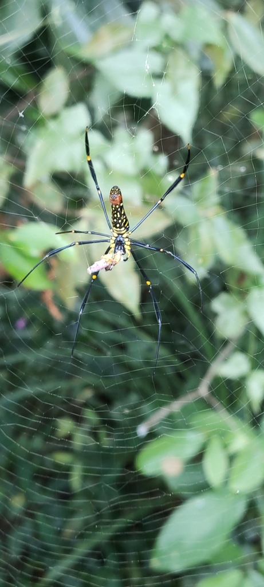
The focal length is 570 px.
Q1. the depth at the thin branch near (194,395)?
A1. 39.7 centimetres

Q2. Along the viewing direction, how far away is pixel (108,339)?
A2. 45.0 centimetres

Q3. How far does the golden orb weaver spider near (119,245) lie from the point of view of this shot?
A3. 41.0 centimetres

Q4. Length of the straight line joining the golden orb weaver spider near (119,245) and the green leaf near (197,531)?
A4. 19.8 centimetres

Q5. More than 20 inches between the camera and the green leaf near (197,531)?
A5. nope

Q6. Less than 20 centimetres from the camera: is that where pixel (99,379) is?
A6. nope

